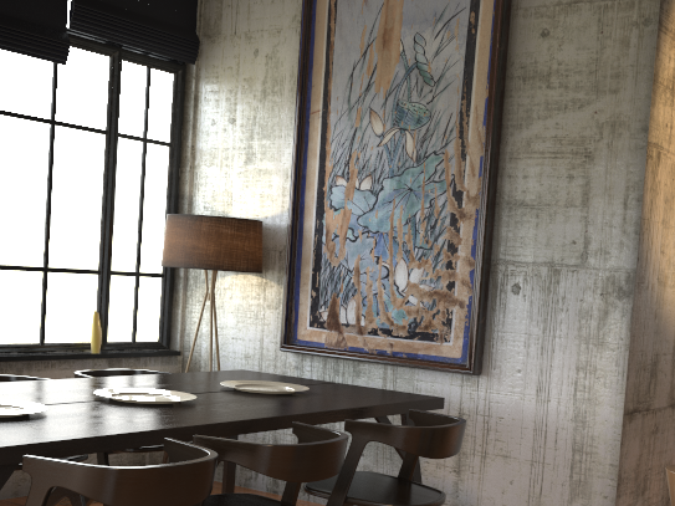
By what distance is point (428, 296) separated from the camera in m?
7.55

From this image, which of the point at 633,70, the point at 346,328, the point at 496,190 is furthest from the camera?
the point at 346,328

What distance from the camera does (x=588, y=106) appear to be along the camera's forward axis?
7.04 meters

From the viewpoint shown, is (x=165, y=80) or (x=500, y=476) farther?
(x=165, y=80)

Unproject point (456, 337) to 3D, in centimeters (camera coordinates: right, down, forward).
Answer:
(80, 57, 741)

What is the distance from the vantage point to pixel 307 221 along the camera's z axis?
8174 millimetres

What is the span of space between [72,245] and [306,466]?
398 centimetres

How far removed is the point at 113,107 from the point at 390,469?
11.0ft

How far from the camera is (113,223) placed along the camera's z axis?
8.38 meters

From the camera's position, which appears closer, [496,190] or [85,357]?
[496,190]

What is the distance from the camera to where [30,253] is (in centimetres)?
774

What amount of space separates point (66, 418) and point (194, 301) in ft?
13.3

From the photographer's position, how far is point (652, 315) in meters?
7.09

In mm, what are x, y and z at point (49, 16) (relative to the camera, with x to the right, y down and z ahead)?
(-1974, -1607, 7708)

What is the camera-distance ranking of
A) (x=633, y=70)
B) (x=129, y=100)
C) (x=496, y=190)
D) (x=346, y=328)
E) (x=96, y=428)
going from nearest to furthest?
(x=96, y=428) → (x=633, y=70) → (x=496, y=190) → (x=346, y=328) → (x=129, y=100)

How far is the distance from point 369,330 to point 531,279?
126cm

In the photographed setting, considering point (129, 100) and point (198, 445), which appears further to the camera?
point (129, 100)

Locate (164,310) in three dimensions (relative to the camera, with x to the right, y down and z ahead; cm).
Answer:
(-139, 46, 884)

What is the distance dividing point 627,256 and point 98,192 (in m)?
3.86

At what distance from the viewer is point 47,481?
387cm

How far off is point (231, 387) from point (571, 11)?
3217 millimetres

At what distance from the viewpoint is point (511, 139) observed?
24.1 ft

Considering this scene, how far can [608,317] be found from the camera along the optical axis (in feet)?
22.6
